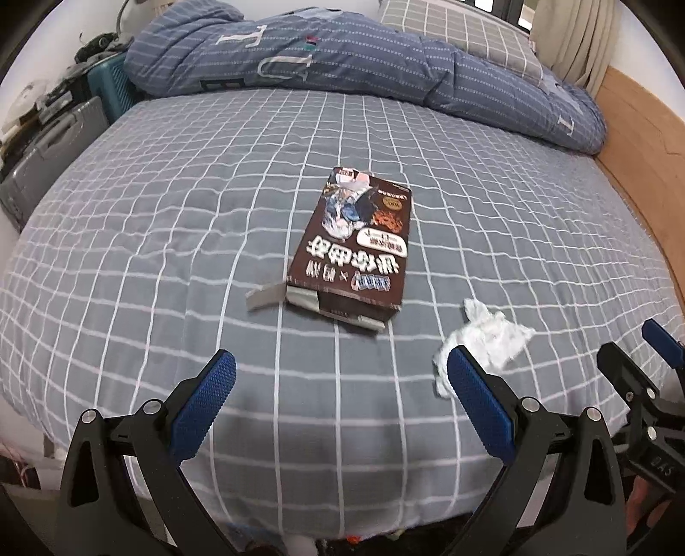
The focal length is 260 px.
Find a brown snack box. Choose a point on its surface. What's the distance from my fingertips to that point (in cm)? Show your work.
Where the fingertips would meet: at (339, 349), depth ≈ 13.1 cm
Brown snack box: at (346, 273), depth ≈ 20.2 cm
Forward = object depth - fingertip depth = 20.2 - 13.1 = 7.1 cm
Right of the fingertips ≈ 0.5 cm
Down from the fingertips ≈ -4.1 cm
Straight-line distance = √(forward² + right² + down²) = √(7.1² + 0.5² + (-4.1)²) = 8.2 cm
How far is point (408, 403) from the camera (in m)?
0.188
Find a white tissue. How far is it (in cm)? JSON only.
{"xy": [493, 340], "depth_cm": 20.0}
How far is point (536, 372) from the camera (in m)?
0.199
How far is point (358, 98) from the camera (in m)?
0.581
